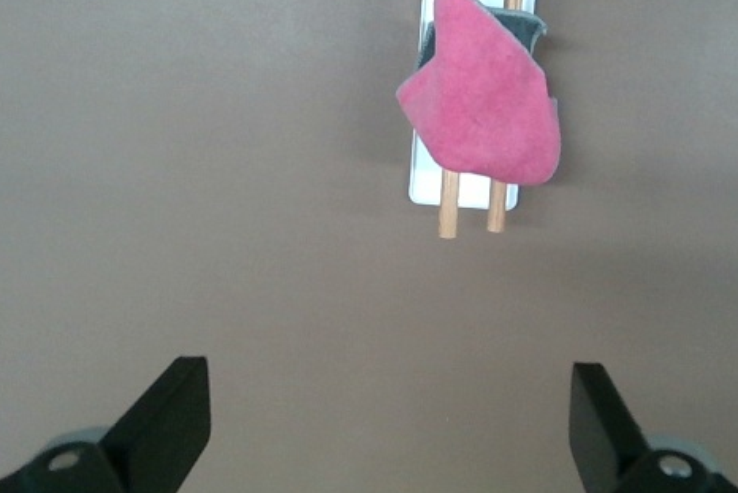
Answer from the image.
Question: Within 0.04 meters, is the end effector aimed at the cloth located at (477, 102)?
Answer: no

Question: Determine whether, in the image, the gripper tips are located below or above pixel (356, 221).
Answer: below

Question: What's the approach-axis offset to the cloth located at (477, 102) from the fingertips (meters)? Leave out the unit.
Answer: 0.316

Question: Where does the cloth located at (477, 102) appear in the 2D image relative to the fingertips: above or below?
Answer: above

